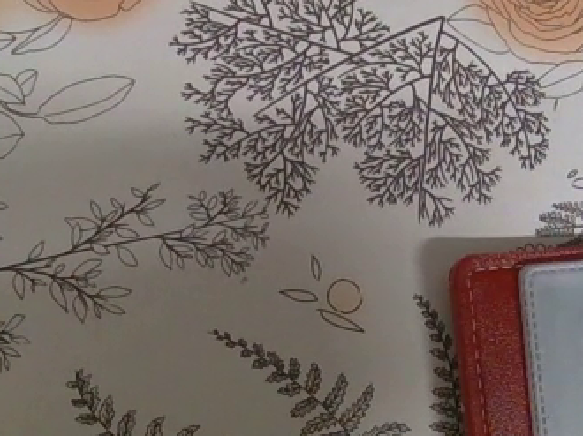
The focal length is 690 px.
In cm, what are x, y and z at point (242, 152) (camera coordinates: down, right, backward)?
(-1.4, -1.0, -14.6)

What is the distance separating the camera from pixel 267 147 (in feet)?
0.484

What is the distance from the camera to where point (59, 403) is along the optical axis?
0.134m

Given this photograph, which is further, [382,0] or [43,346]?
[382,0]

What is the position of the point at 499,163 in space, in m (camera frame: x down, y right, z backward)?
(-0.012, 0.046, -0.155)

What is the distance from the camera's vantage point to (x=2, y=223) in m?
0.137

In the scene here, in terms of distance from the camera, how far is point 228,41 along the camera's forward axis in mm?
149

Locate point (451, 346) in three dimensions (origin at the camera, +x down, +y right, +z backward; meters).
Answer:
(0.027, 0.034, -0.148)

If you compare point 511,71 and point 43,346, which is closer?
point 43,346

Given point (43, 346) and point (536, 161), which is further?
point (536, 161)

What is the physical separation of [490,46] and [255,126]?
5.8 centimetres

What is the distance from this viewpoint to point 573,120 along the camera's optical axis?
160mm

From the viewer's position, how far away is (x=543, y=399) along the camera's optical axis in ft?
0.470

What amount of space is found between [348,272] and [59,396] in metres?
0.063

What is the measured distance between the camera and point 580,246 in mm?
156

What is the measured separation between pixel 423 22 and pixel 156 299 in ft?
0.282

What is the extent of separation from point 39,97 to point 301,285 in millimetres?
67

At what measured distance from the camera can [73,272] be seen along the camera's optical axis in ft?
0.451

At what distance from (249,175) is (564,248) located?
0.071m

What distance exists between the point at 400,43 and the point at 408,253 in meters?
0.048

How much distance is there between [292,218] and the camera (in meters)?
0.146
